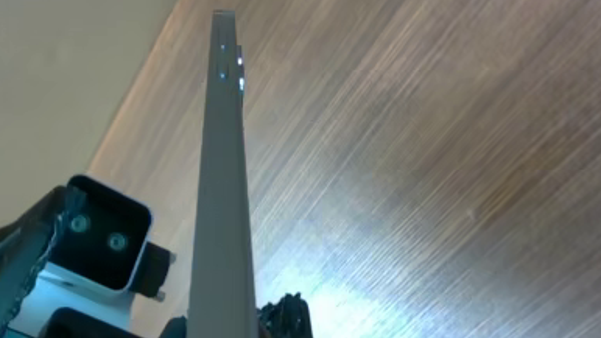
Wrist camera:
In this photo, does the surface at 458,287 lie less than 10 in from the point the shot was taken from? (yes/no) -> No.
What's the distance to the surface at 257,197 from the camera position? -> Depth: 19.2 in.
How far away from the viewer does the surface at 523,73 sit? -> Depth: 14.2 in.
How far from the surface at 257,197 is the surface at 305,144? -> Looks like 2.9 in.
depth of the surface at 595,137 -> 13.4 in from the camera.
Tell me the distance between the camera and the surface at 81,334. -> It's roughly 6.6 in from the lens.
